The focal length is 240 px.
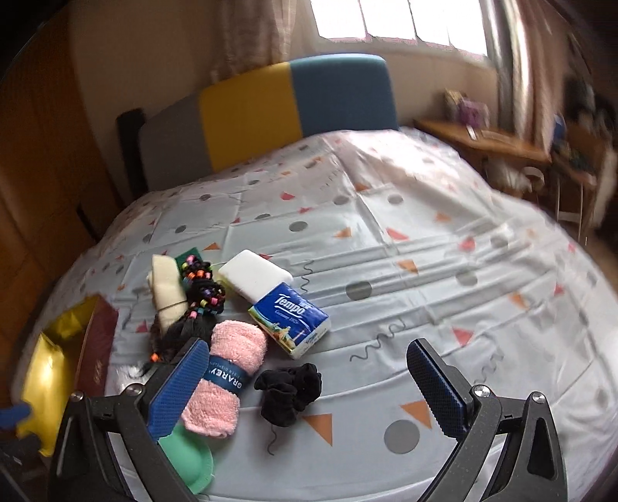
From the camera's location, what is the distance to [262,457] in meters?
0.154

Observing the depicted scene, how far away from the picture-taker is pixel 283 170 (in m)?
0.594

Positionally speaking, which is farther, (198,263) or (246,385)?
(198,263)

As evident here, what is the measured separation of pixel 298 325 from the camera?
0.224 meters

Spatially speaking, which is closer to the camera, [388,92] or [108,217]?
[388,92]

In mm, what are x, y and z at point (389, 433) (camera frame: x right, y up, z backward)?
(68, -136, -154)

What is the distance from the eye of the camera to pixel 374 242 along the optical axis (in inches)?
12.81

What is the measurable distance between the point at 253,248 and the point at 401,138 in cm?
50.9

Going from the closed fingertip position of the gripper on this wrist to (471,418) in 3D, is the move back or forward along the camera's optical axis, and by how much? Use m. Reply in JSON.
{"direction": "back", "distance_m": 0.077}

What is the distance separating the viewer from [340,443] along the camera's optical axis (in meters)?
0.156

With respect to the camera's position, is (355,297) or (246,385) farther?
(355,297)

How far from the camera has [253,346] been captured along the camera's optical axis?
0.695ft

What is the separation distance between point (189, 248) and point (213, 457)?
357 millimetres

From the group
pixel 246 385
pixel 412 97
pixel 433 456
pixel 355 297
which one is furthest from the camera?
pixel 412 97

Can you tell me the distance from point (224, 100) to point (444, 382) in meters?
1.014

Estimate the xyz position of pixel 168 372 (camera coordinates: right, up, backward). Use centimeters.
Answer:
(-5.5, -4.0, -7.5)

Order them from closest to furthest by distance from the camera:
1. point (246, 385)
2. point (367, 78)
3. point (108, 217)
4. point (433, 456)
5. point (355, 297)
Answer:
point (433, 456), point (246, 385), point (355, 297), point (367, 78), point (108, 217)

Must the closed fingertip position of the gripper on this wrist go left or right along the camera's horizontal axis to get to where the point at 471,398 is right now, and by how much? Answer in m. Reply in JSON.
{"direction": "right", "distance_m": 0.055}

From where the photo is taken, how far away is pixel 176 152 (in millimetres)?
807

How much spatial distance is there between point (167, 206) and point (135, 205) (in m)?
0.348

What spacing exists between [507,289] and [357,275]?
20.5 centimetres

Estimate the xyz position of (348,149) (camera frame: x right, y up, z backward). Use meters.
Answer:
(0.096, 0.283, -0.502)

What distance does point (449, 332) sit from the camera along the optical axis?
0.686 feet

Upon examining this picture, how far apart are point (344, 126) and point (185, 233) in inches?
26.09

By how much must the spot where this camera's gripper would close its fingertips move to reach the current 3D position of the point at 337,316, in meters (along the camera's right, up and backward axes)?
(0.031, -0.014, -0.124)

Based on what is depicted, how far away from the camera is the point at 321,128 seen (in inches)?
29.77

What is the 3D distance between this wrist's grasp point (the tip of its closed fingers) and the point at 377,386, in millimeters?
110
